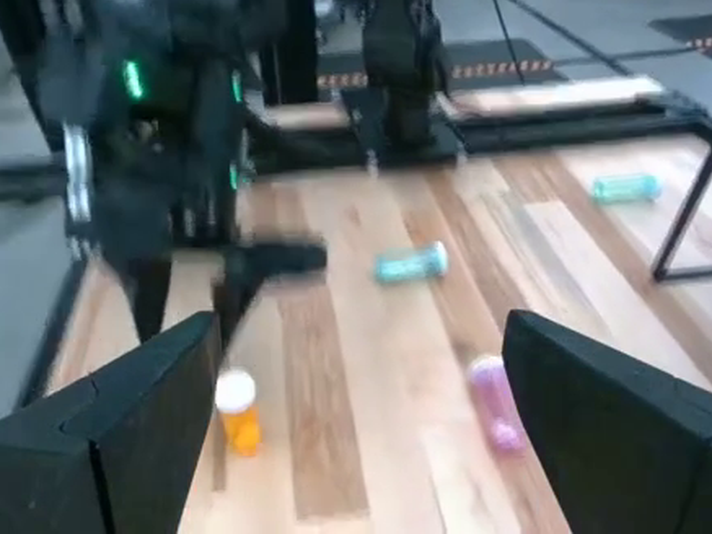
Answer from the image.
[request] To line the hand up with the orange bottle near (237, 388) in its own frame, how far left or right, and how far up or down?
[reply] left 2.3 inches, then down 5.7 inches
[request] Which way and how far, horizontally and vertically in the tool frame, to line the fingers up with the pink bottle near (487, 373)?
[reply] right 4.5 inches, then down 6.5 inches
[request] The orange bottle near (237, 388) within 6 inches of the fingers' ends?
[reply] no
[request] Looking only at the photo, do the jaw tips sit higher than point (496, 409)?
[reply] yes
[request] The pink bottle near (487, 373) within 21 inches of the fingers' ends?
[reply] yes
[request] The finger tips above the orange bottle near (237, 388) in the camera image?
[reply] yes
